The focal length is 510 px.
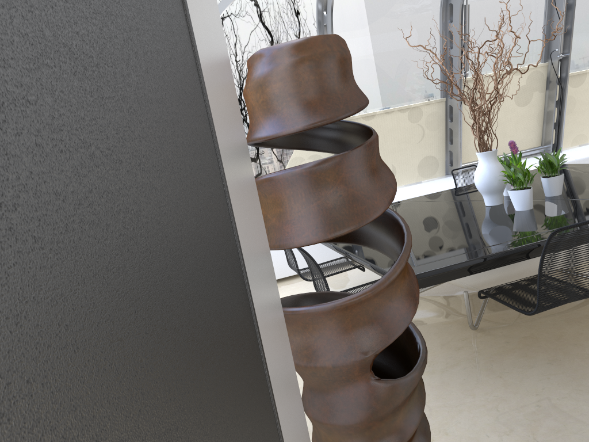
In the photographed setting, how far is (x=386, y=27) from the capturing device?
5.93 metres

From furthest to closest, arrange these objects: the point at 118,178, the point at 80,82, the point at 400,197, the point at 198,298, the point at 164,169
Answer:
1. the point at 400,197
2. the point at 198,298
3. the point at 164,169
4. the point at 118,178
5. the point at 80,82

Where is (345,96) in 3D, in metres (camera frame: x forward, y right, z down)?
(1.43, 0.14, -0.35)

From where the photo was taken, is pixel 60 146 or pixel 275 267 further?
pixel 275 267

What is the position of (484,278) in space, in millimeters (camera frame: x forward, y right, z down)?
(3261, 1212, 366)

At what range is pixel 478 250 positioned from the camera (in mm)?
2872

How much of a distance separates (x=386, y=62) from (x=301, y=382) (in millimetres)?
4143

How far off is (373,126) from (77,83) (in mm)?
6233

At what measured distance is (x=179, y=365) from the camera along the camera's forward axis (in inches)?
11.9

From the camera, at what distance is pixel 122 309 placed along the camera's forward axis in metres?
0.24

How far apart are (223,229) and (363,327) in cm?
103

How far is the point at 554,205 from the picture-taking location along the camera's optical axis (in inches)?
142

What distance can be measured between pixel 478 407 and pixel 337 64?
2.09 m

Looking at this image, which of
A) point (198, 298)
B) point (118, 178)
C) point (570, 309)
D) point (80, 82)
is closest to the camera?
point (80, 82)

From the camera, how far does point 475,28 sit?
623cm

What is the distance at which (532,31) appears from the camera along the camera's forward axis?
645 centimetres

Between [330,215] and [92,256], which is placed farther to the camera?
[330,215]

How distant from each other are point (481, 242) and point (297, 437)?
2.44 m

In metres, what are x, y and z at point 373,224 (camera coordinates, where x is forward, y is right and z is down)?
(1.75, 0.27, 0.01)

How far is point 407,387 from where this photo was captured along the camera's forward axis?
1506 mm

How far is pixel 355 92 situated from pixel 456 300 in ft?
10.6

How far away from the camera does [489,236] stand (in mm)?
3120

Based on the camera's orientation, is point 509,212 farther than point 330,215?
Yes
